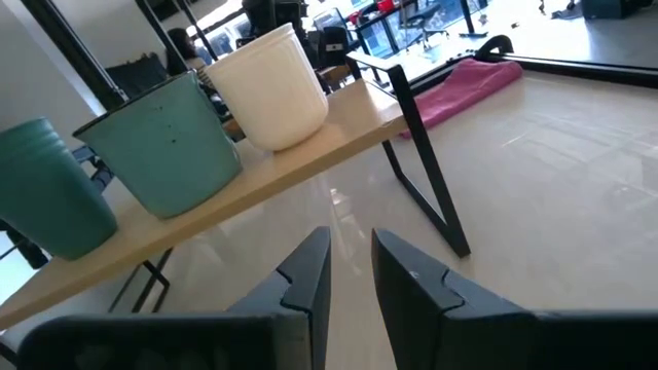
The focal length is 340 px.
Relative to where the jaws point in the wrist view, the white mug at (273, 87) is 35 mm up.
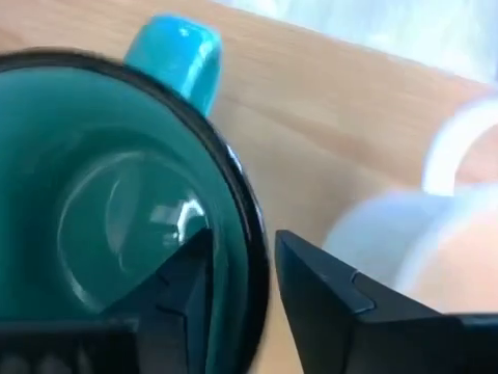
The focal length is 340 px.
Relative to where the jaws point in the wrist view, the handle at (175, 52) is 59 mm up.
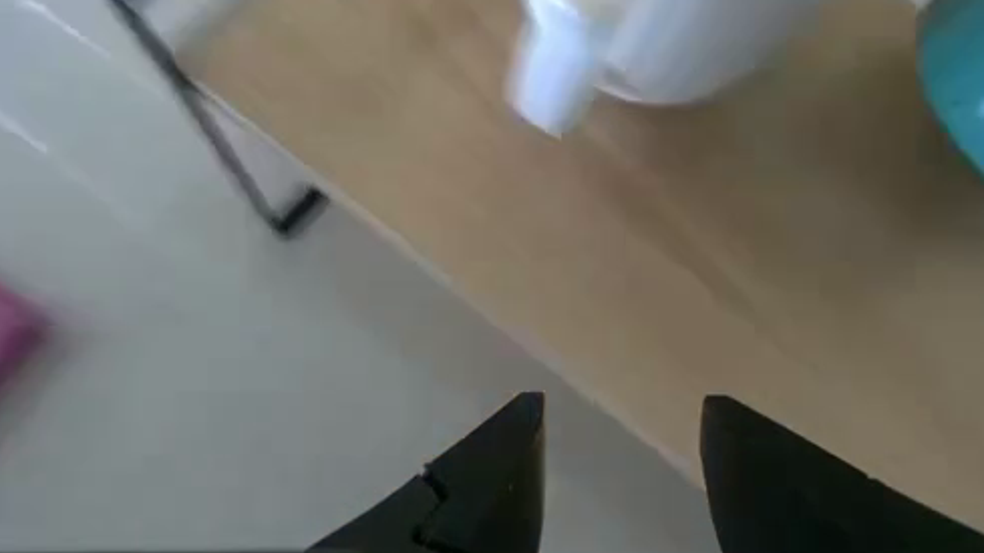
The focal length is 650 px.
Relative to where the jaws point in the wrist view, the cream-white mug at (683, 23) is 67 mm up.
